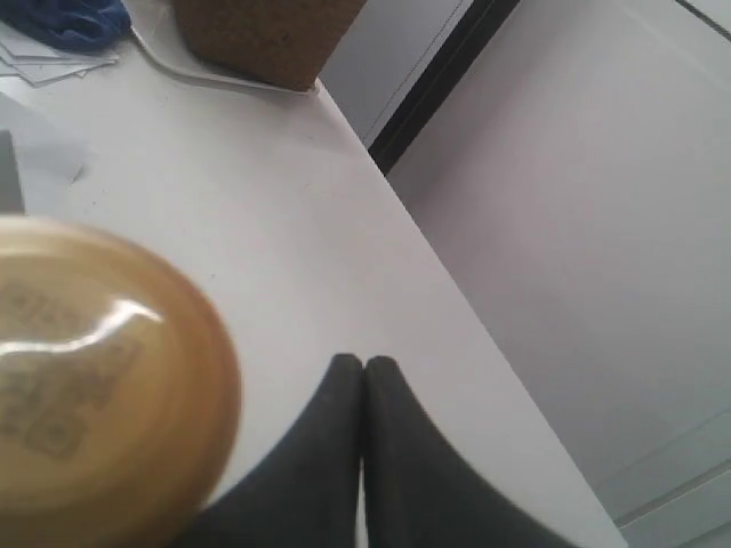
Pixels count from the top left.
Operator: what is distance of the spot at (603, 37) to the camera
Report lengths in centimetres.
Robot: 97 centimetres.
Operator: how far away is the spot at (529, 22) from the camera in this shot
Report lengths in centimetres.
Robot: 108 centimetres.
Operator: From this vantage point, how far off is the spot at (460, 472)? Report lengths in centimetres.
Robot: 8 centimetres.
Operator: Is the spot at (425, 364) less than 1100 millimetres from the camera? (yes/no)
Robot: Yes.
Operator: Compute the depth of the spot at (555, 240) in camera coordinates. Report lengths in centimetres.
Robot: 104 centimetres.
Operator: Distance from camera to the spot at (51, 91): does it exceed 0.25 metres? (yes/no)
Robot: Yes.
